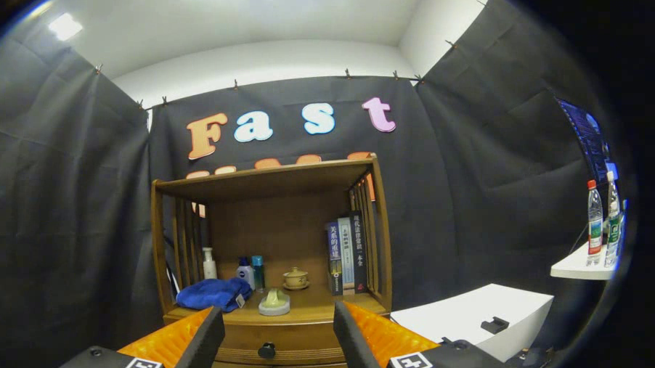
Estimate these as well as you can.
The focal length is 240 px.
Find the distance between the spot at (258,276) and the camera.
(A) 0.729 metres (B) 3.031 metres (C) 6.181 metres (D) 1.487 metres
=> A
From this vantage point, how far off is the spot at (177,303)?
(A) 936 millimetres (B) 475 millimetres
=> B
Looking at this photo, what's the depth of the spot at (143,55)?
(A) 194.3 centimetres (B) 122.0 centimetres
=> A
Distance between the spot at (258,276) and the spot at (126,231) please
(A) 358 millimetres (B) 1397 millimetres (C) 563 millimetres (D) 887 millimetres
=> D
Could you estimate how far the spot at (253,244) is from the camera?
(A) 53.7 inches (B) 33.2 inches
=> B
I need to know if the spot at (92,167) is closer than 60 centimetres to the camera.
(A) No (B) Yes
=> A
